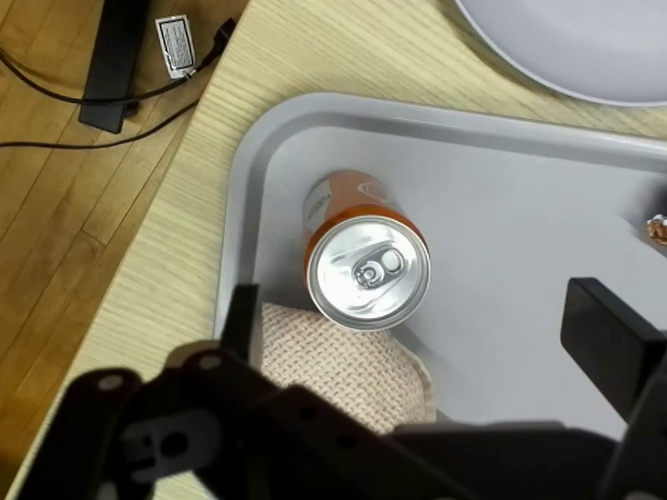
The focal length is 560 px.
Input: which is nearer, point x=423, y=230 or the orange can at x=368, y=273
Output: the orange can at x=368, y=273
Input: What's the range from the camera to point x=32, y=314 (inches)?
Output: 44.5 in
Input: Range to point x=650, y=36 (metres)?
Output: 0.321 m
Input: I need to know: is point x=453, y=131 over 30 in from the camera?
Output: nope
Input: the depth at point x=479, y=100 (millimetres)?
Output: 330 mm
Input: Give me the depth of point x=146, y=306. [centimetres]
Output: 35.7 cm
